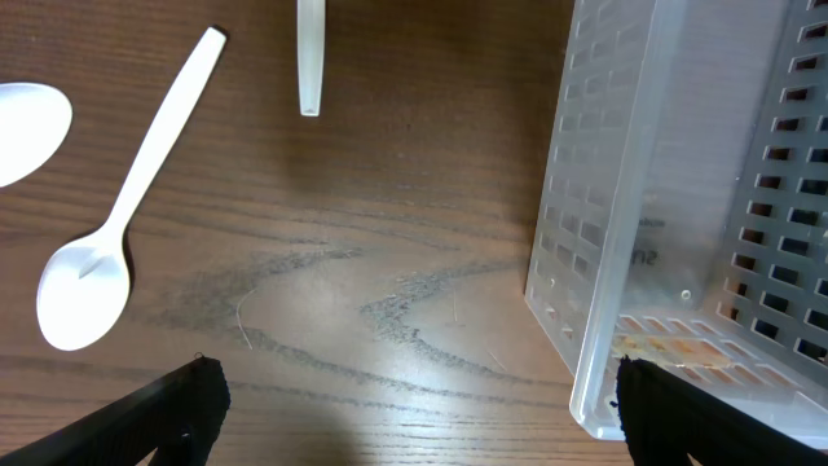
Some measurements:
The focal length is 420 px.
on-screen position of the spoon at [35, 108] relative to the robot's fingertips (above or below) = above
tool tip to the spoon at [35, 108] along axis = 11.0 cm
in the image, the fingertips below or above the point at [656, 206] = below
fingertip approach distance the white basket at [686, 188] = 13.1 cm
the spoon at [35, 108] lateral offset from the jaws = 16.1 cm left
